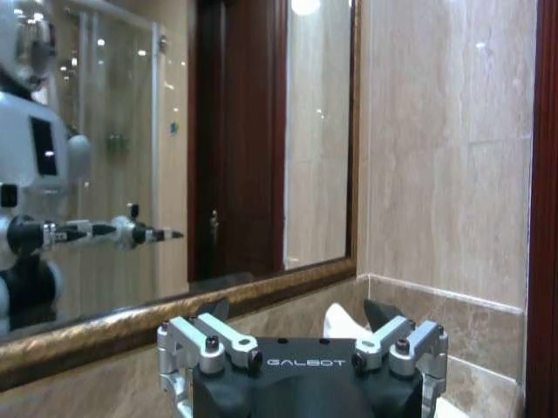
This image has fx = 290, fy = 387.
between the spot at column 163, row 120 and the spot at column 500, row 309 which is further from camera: the spot at column 163, row 120
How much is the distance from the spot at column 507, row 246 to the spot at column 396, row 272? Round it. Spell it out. twenty-six centimetres
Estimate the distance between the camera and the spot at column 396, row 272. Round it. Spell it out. seventy-nine centimetres
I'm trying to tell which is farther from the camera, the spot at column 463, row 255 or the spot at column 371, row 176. the spot at column 371, row 176
